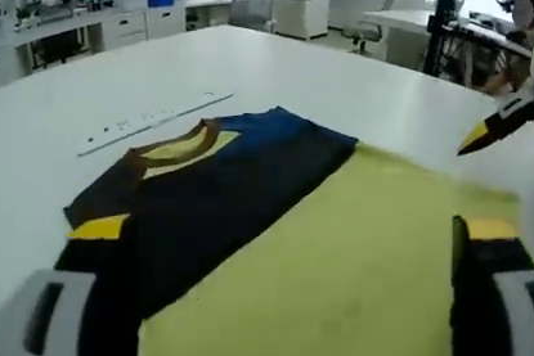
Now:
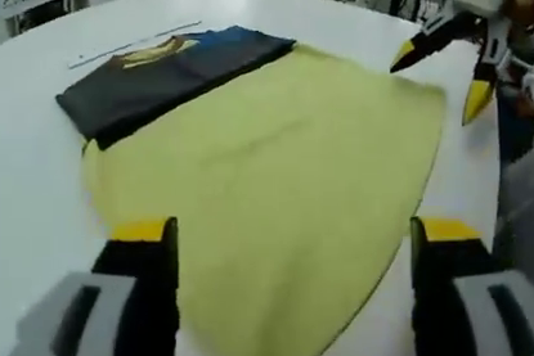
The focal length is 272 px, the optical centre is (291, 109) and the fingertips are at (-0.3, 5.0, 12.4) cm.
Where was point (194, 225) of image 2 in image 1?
out of view
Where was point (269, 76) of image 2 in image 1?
[331, 197]
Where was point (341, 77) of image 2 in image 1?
[415, 193]
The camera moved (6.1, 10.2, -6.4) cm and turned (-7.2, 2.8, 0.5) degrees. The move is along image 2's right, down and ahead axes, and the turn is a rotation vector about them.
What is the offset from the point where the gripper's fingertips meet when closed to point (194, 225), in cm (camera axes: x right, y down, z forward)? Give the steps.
Same point in image 1: out of view, so can't triangulate
Estimated depth ≈ 16.2 cm
Right of the camera ≈ -6.5 cm
Down from the camera ≈ 7.8 cm
From the fingertips = (right, down, depth) - fingertips = (-6.5, 7.8, 16.2) - (-0.3, 5.0, 12.4) = (-6.2, 2.8, 3.8) cm
Between the fingers? no
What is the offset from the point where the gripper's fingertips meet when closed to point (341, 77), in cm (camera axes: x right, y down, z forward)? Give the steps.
Same point in image 1: (415, 193)
Lens distortion: too large to triangulate
Estimated depth ≈ 35.6 cm
Right of the camera = (x - centre x) * depth / focal length = (341 - 291) * 35.6 / 272 = 6.5 cm
Down from the camera = (y - centre y) * depth / focal length = (77 - 109) * 35.6 / 272 = -4.2 cm
From the fingertips = (right, down, depth) - fingertips = (6.5, -4.2, 35.6) - (-0.3, 5.0, 12.4) = (6.8, -9.2, 23.2) cm
Between the fingers? no
